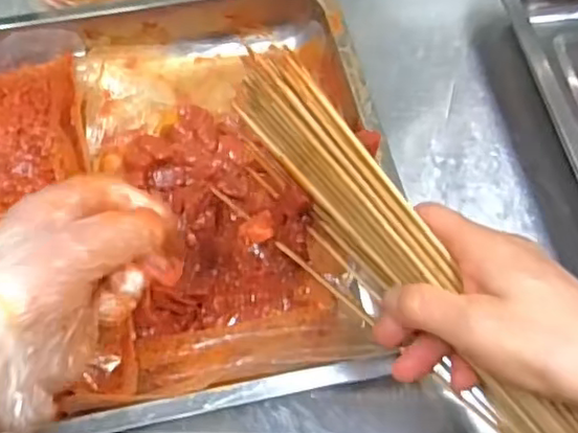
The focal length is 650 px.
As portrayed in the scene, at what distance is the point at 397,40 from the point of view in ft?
2.056

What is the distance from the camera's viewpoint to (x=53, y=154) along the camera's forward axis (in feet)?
1.392

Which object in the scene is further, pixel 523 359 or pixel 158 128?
pixel 158 128

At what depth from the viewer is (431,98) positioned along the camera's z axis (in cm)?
49.4

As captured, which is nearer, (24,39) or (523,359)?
(523,359)

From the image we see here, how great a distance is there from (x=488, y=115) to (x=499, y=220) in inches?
3.26

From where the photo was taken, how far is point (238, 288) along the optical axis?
42.7cm

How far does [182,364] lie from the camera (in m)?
0.387

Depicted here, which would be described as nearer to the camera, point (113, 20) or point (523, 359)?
point (523, 359)

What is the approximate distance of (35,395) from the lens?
0.912 ft

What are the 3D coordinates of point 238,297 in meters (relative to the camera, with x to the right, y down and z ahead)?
(-0.034, 0.051, 0.425)

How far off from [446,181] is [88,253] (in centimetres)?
27.4

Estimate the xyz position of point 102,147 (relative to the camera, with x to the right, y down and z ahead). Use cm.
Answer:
(-13.6, -5.0, 46.0)

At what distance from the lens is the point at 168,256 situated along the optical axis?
1.131 feet

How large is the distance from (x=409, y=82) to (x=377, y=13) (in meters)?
0.169

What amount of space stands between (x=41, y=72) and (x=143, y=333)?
0.664 ft

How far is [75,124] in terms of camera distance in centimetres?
44.4

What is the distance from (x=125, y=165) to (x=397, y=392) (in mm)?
230

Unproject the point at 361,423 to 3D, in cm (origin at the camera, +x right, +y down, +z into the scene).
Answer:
(4.3, 12.3, 41.2)

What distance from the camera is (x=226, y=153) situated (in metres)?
0.451

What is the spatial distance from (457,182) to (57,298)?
0.298 metres
